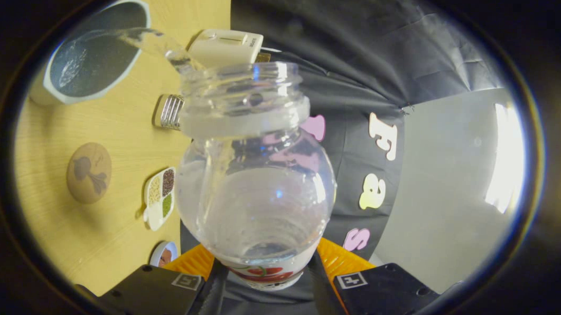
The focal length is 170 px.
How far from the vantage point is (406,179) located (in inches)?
47.84

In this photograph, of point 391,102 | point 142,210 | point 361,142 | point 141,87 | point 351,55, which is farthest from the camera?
point 391,102

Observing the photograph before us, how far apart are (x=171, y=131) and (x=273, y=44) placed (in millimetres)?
778

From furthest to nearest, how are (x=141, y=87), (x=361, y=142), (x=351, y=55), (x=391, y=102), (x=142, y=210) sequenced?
(x=391, y=102), (x=361, y=142), (x=351, y=55), (x=142, y=210), (x=141, y=87)

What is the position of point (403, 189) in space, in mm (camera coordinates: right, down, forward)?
(1087, 298, 1221)

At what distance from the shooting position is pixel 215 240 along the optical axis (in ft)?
0.188

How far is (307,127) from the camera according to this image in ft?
2.961

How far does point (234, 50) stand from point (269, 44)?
662 millimetres

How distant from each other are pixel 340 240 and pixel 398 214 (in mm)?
731

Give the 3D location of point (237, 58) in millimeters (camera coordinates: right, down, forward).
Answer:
(-85, -241, 301)

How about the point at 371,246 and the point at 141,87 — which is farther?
the point at 371,246

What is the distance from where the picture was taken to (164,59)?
0.711 ft

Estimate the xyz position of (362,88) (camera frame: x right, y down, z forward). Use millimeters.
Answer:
(590, -569, 1051)

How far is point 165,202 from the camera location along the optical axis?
0.383 meters

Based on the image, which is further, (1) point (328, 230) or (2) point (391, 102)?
(2) point (391, 102)

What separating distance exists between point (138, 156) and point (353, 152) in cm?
103.4

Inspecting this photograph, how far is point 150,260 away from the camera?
268 mm

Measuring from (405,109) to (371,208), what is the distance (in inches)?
42.43

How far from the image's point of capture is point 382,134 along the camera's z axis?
109.8 centimetres

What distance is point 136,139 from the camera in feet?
0.759

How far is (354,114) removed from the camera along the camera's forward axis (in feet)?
3.343

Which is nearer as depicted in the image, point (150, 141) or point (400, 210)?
point (150, 141)

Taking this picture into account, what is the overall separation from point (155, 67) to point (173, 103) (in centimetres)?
10.3
